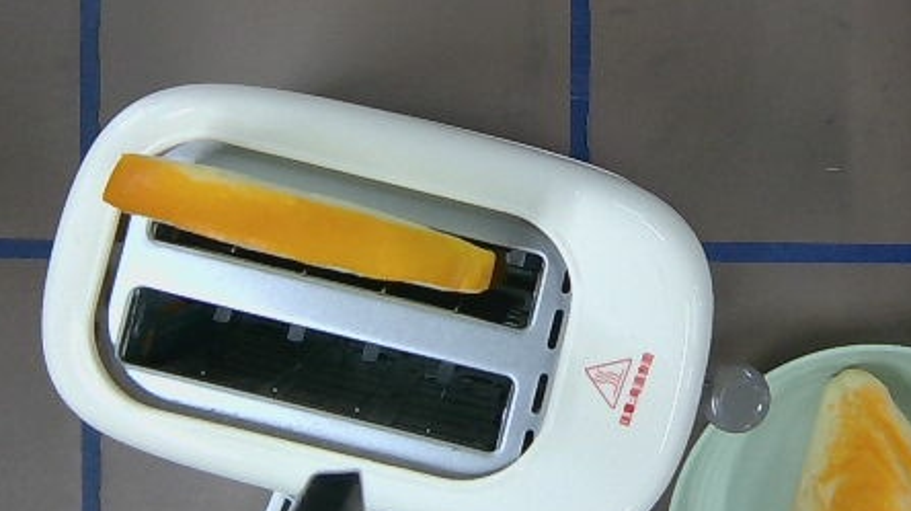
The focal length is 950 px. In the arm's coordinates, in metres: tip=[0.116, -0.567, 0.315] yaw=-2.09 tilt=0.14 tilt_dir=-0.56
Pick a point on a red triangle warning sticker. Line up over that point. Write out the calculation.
Red triangle warning sticker: at (614, 376)
Where the gripper would land: (612, 331)
Error right in the picture ~ 0.000 m
Error up in the picture ~ -0.014 m
Picture right, in the arm's axes = (cos(yaw), sin(yaw)) = (cos(-2.09), sin(-2.09)) = (-0.496, -0.868)
Picture up, in the arm's axes = (-sin(yaw), cos(yaw)) = (0.868, -0.496)
Move = error right * picture right + error up * picture up = 0.000 * (-0.496, -0.868) + (-0.014) * (0.868, -0.496) = (-0.012, 0.007) m
Target = tip + move = (0.116, -0.567) + (-0.012, 0.007) = (0.104, -0.560) m
Length of the move = sqrt((-0.012)**2 + 0.007**2) = 0.014 m
Lined up already (within 0.02 m)? 0.014 < 0.02, so yes
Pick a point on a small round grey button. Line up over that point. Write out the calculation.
Small round grey button: at (735, 399)
Where the gripper would land: (612, 331)
Error right in the picture ~ 0.043 m
Error up in the picture ~ -0.029 m
Picture right, in the arm's axes = (cos(yaw), sin(yaw)) = (cos(-2.09), sin(-2.09)) = (-0.496, -0.868)
Picture up, in the arm's axes = (-sin(yaw), cos(yaw)) = (0.868, -0.496)
Move = error right * picture right + error up * picture up = 0.043 * (-0.496, -0.868) + (-0.029) * (0.868, -0.496) = (-0.046, -0.023) m
Target = tip + move = (0.116, -0.567) + (-0.046, -0.023) = (0.070, -0.590) m
Length of the move = sqrt((-0.046)**2 + (-0.023)**2) = 0.051 m
Lined up already (within 0.02 m)? 0.051 >= 0.02, so no
